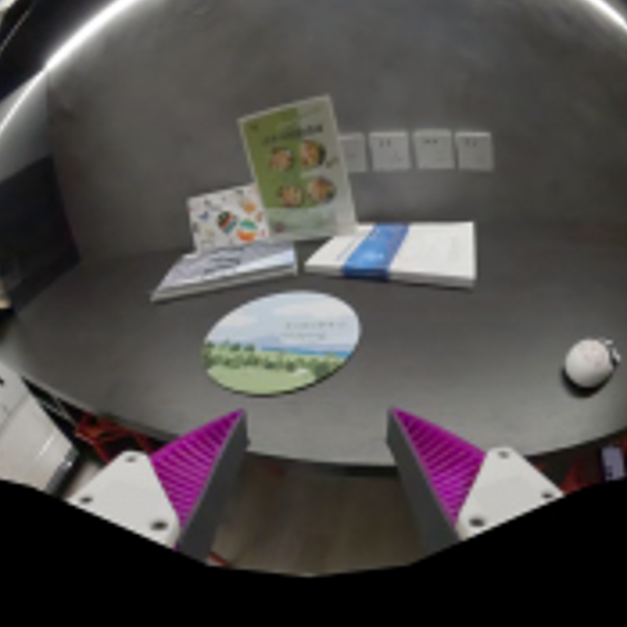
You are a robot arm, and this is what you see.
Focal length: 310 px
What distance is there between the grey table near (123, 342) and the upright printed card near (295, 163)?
roughly 499 millimetres
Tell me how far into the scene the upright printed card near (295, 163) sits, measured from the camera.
roughly 620 millimetres
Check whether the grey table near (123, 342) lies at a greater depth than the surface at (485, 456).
yes
